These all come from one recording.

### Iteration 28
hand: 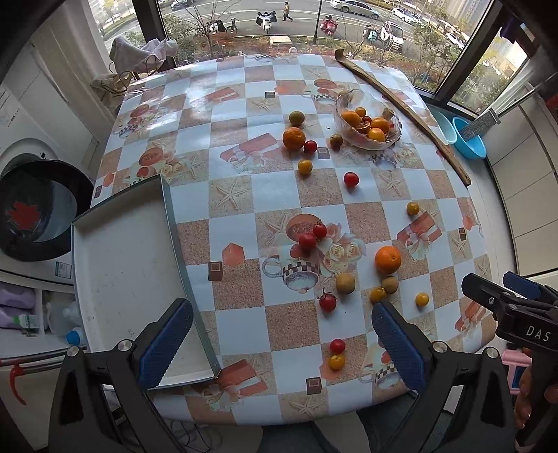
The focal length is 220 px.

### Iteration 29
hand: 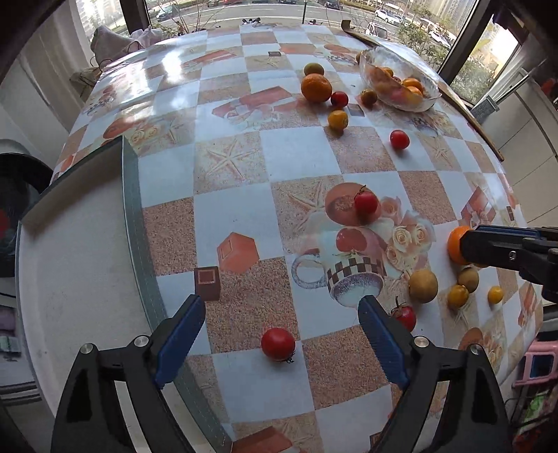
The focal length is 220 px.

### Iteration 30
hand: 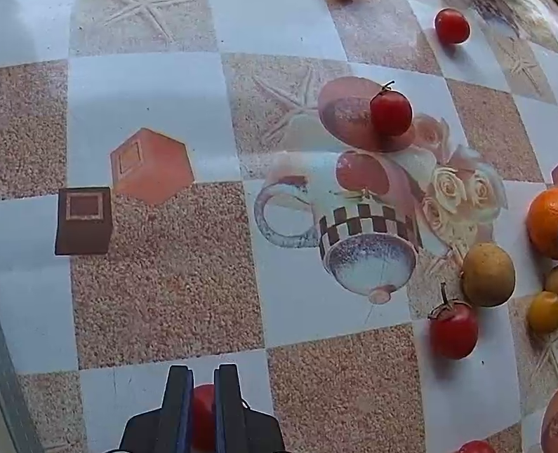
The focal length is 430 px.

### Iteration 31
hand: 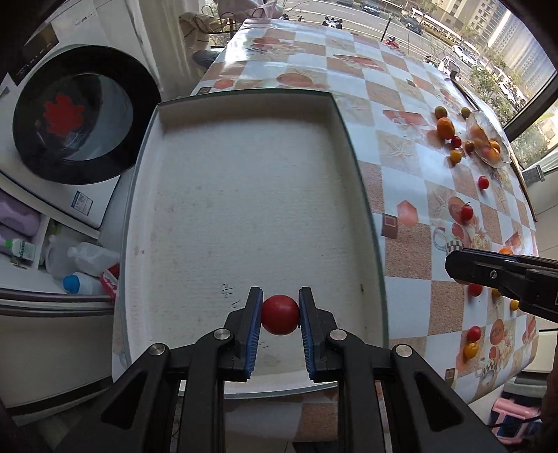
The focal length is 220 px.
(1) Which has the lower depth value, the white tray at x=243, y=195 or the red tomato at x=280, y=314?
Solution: The red tomato is closest.
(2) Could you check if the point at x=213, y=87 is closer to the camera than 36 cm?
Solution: yes
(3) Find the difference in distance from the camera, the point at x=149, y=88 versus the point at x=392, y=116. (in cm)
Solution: The gap is 9.0 cm.
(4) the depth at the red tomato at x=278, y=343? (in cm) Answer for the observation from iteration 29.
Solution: I'd say 12.7 cm.
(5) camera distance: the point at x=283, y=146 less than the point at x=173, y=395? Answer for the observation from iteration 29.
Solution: no
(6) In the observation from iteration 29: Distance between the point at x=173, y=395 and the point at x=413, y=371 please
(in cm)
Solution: Just about 16.3 cm.
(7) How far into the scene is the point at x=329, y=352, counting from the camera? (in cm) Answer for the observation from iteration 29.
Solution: 14.1 cm from the camera.
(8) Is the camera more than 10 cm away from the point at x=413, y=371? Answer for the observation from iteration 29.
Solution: no
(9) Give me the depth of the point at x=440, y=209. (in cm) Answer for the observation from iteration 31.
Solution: About 21.7 cm from the camera.
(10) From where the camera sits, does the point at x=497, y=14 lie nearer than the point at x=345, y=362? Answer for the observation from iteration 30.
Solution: no
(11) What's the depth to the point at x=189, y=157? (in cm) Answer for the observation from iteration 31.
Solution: About 20.6 cm.
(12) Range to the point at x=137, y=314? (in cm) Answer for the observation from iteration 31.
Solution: Roughly 14.7 cm.
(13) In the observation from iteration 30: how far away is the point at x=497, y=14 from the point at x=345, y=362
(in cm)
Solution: Best guess: 30.4 cm.
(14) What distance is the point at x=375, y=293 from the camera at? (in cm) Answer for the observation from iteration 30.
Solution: About 17.3 cm from the camera.
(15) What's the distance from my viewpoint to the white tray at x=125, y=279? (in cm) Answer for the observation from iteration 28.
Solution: 26.0 cm.
